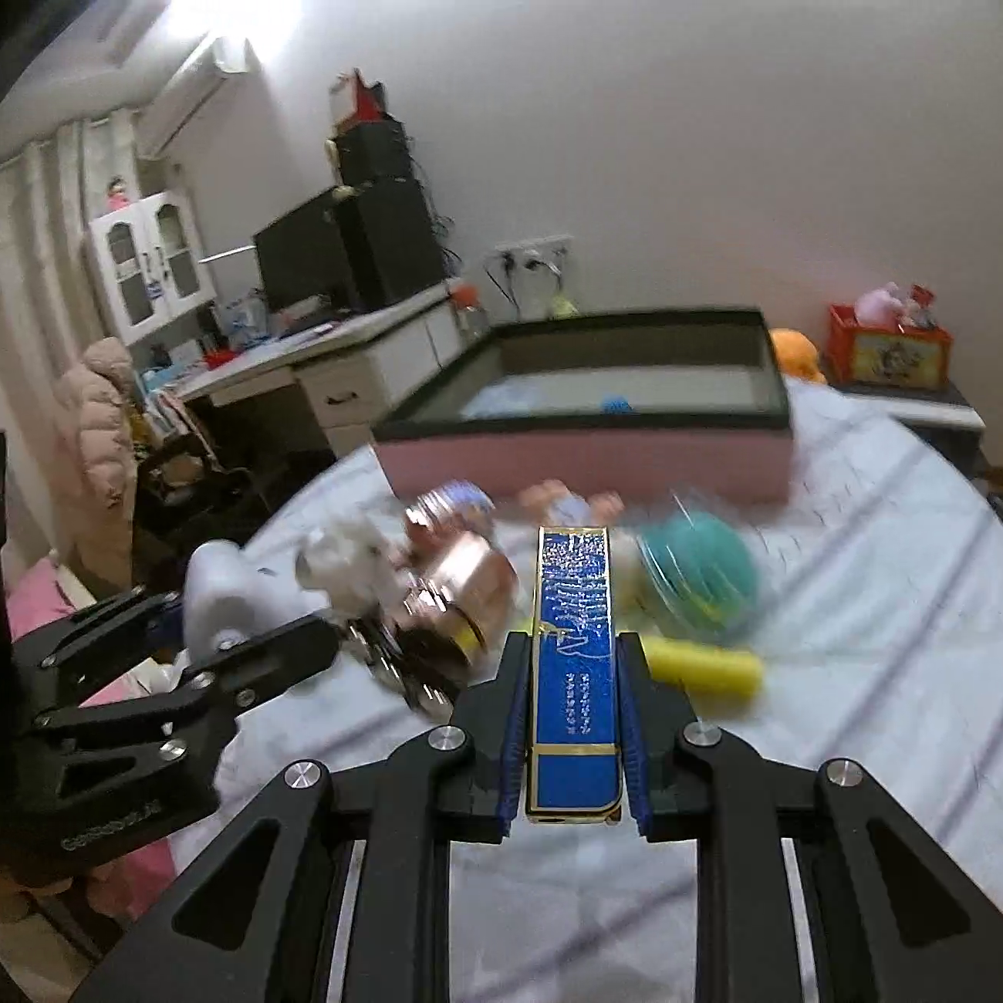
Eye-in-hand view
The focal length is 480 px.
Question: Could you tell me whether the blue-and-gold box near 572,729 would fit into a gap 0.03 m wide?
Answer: yes

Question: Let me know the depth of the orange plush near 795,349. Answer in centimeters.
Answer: 96.2 cm

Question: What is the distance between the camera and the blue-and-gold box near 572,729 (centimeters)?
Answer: 9.4 cm

